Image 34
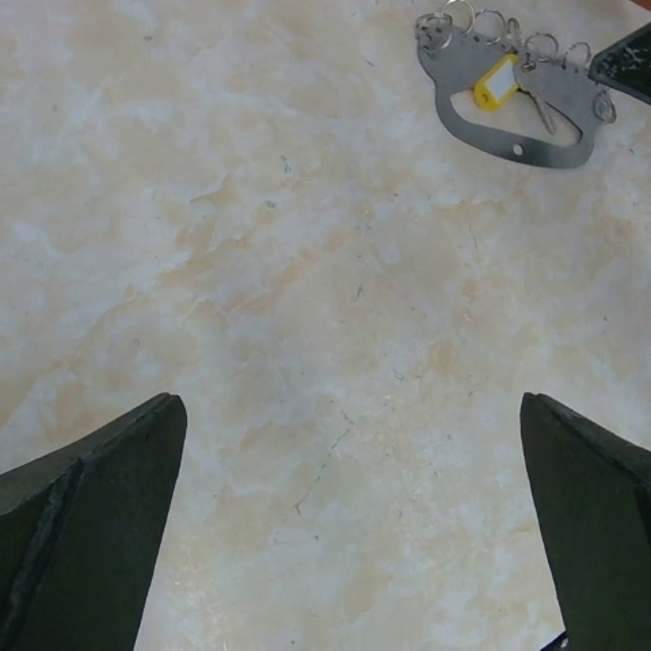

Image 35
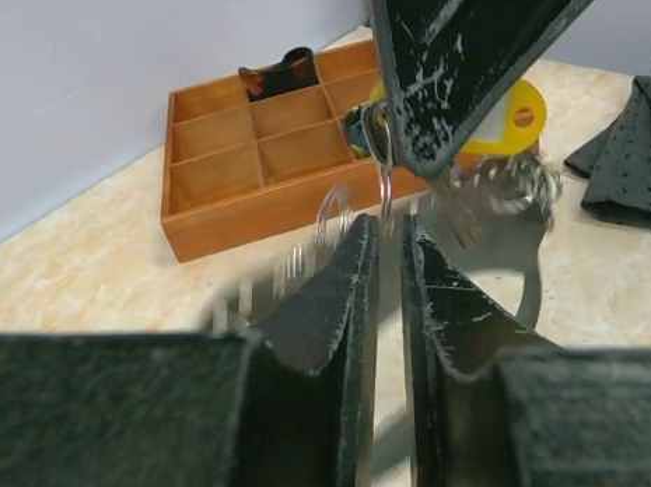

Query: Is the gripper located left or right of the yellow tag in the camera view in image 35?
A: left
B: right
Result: A
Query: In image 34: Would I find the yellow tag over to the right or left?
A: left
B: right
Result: B
